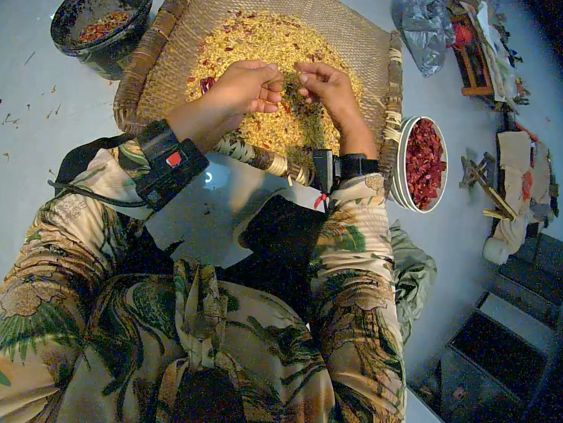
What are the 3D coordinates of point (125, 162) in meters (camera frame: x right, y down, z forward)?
(-0.148, -0.047, 0.179)

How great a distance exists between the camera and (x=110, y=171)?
0.17 m

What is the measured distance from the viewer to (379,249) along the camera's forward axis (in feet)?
0.97

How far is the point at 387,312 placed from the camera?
234 mm

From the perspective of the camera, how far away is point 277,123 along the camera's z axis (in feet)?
1.47

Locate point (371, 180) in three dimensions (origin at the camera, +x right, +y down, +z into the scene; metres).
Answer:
(0.129, -0.043, 0.307)

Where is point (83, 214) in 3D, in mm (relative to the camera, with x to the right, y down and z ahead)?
(-184, 3, 155)

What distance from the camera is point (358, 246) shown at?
0.30 m

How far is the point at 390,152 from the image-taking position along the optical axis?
472mm

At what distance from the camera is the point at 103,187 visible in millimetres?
169

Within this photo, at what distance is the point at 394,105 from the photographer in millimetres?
476

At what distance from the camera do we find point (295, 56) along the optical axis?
0.41m
